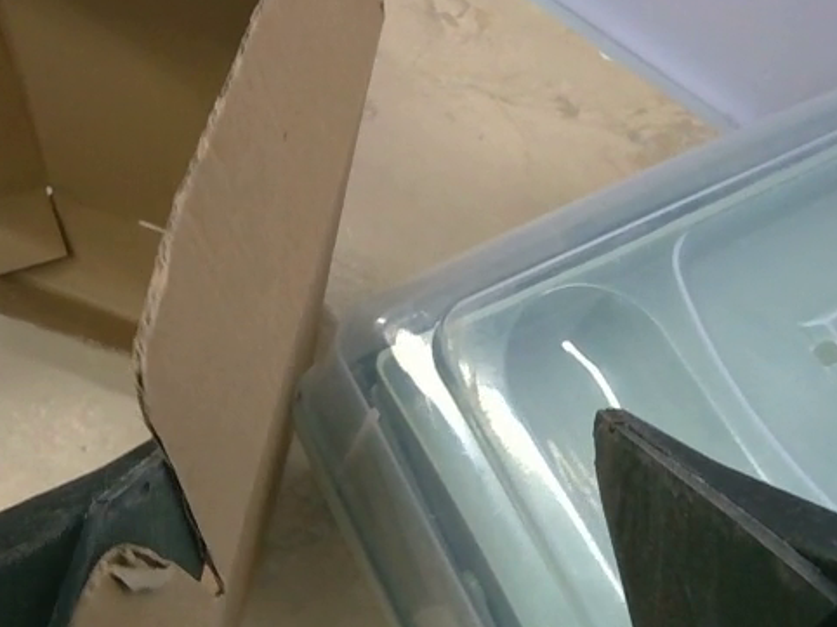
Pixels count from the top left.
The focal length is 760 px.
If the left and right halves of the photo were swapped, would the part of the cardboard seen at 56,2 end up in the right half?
yes
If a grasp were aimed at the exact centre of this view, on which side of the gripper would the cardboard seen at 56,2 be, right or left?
left
